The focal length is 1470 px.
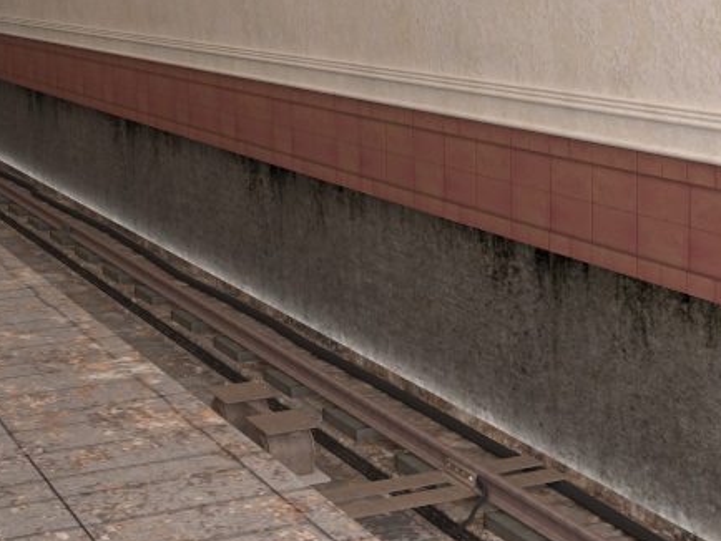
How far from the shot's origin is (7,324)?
8.19 meters

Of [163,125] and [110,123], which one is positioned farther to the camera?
[110,123]

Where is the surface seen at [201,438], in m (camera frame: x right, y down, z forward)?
(-0.67, 0.71, 6.29)

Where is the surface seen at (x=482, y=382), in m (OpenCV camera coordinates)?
(0.77, 0.70, 9.62)

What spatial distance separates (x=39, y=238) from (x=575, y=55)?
9565 millimetres

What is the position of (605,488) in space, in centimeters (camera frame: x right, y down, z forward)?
(134, 119, 842)

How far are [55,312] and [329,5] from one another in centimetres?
346

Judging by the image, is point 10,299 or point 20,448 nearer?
point 20,448

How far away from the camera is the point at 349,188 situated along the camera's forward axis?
11.0m

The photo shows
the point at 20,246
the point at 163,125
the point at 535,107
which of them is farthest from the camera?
the point at 20,246

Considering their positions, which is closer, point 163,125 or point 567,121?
point 567,121

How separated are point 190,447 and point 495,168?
3449 millimetres

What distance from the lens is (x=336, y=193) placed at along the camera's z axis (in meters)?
11.3

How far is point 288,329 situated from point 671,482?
14.5ft

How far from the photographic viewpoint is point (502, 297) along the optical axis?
9278mm

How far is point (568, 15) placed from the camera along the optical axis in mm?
8015

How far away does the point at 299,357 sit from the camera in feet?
34.2

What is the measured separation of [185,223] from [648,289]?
7294mm

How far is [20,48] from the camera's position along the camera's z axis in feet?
64.1

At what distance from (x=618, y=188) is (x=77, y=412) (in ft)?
10.2

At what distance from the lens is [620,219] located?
7.93 m

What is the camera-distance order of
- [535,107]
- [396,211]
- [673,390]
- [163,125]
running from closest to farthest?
[673,390], [535,107], [396,211], [163,125]

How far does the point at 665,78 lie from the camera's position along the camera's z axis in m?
7.41
